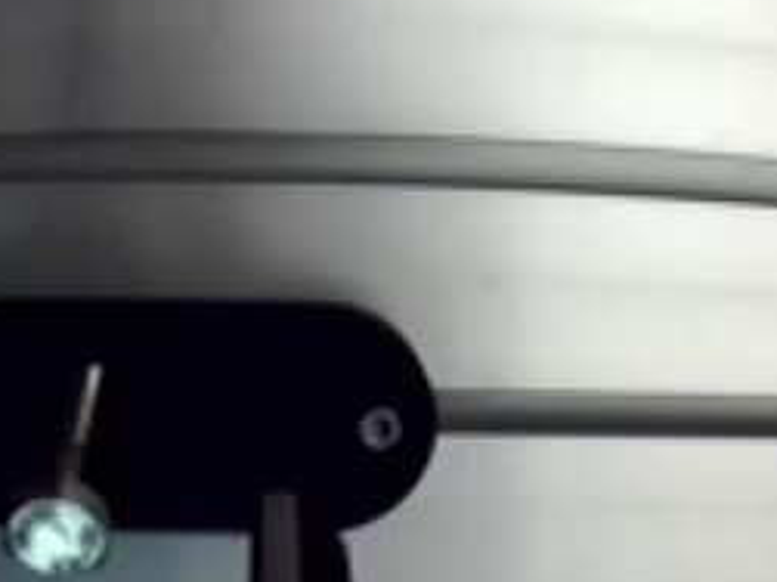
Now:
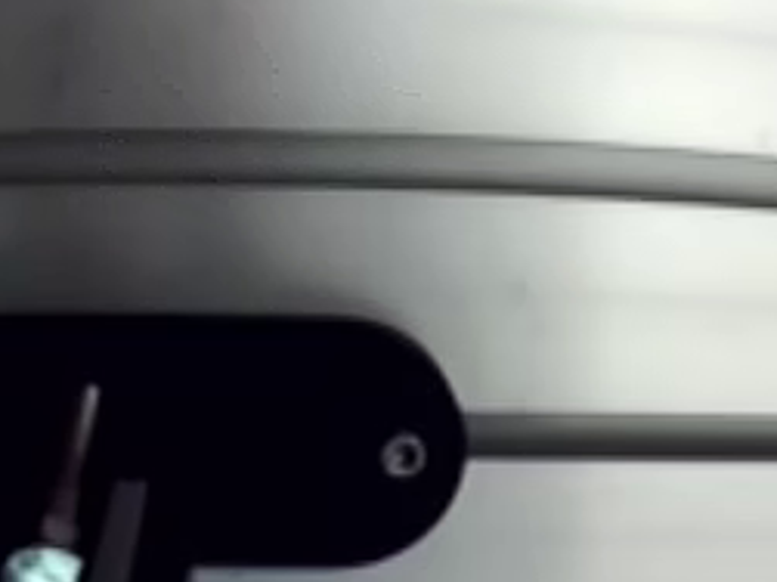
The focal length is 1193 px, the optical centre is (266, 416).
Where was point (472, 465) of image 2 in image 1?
[442, 440]
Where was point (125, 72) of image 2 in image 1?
[131, 79]
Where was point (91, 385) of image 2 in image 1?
[94, 365]
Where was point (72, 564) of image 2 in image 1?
[83, 520]
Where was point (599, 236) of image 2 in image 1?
[571, 228]
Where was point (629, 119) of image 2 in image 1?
[594, 120]
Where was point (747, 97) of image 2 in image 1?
[704, 99]
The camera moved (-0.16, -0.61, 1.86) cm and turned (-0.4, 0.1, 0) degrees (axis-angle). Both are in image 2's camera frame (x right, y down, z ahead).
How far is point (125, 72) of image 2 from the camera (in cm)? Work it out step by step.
Match in image 1: (131, 79)
Lens distortion: too large to triangulate
Estimated depth ≈ 19.5 cm
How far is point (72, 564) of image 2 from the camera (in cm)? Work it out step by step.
Match in image 1: (83, 520)
Lens distortion: small
Without the rotation = (83, 520) rotated by (0.4, -0.1, 0) degrees = (81, 512)
Disparity in y = 512 - 564 = -52 px
Pixels from centre = 512 - 416 = 96 px
Depth = (focal length * move down - pixels from centre * move ahead) / disparity = (1193 * (-0.61) - 96 * 1.86) / (-52) = (-727.73 - 178.56) / (-52) = -906.29 / (-52) = 17.4 cm
